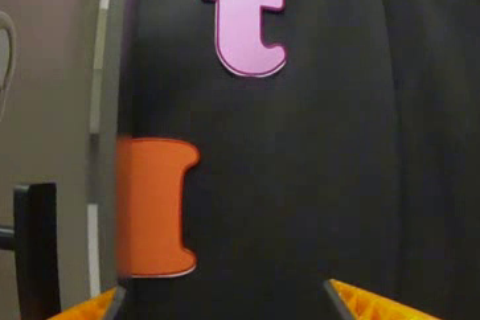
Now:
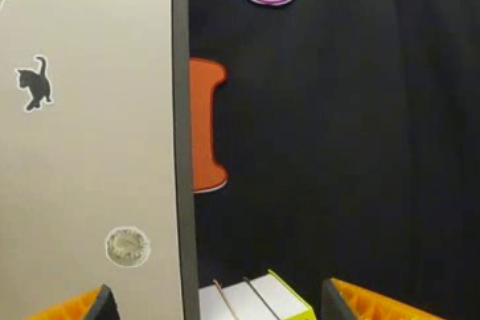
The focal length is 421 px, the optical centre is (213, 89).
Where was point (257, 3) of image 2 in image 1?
[237, 75]
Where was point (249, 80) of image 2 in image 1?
[224, 162]
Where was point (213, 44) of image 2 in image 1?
[185, 121]
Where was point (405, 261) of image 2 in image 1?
out of view
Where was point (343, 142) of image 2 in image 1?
[326, 231]
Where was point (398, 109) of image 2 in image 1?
[390, 193]
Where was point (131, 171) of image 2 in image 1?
out of view
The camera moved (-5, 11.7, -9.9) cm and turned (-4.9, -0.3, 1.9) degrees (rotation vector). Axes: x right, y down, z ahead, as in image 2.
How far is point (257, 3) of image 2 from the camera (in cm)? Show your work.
Same point in image 1: (237, 75)
Lens distortion: too large to triangulate
Depth by eye ~ 98.2 cm
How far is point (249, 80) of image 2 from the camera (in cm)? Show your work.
Same point in image 1: (224, 162)
Lens distortion: too large to triangulate
Depth by eye ~ 94.9 cm
